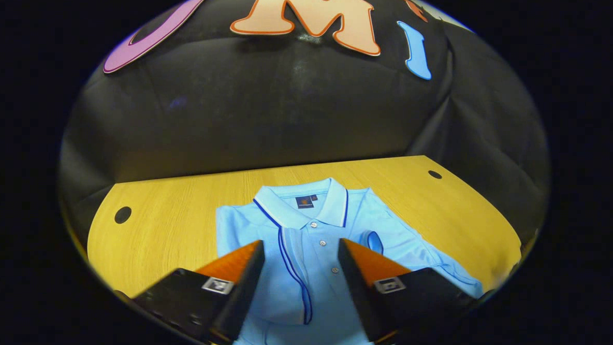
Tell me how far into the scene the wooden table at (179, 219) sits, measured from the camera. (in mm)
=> Roughly 187 mm from the viewpoint.
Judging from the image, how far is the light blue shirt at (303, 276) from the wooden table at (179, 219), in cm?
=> It's about 20 cm.
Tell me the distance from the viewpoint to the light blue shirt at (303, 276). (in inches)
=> 6 in from the camera.
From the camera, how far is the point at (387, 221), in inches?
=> It's 9 in away.
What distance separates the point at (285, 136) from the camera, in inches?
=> 13 in, roughly.
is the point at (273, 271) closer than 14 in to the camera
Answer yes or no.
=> yes
